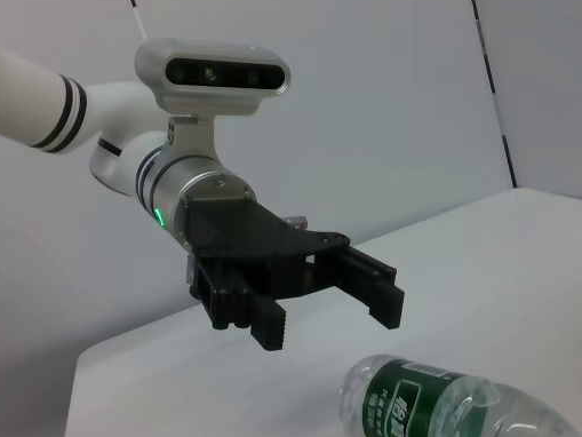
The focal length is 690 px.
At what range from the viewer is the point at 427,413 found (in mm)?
386

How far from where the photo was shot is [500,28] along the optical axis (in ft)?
2.817

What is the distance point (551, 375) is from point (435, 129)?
496 millimetres

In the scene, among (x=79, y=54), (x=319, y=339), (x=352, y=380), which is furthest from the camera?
(x=79, y=54)

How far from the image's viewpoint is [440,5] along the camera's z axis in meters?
0.883

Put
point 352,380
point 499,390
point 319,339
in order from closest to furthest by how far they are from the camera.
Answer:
point 499,390 → point 352,380 → point 319,339

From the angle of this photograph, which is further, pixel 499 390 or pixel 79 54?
pixel 79 54

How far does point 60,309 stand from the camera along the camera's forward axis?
2.867 ft

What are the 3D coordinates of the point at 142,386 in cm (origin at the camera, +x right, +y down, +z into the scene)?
(-14.4, 16.3, 68.9)

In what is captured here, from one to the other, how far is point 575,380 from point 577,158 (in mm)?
406

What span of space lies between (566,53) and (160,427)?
56.8 centimetres

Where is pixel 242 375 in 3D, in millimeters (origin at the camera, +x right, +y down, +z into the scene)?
(-44, 144, 641)

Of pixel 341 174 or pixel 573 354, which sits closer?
pixel 573 354

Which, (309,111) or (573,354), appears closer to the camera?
(573,354)

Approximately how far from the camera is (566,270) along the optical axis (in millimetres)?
642

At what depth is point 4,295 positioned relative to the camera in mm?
854

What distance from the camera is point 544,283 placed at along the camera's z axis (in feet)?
2.073

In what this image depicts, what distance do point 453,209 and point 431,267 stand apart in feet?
0.685

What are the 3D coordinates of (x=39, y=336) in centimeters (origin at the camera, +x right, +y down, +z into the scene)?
(-30.7, 14.5, 87.5)

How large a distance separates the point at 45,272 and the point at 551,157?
25.09 inches

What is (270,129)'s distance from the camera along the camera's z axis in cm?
88.6

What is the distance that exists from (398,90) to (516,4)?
178mm

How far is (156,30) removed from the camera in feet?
2.703
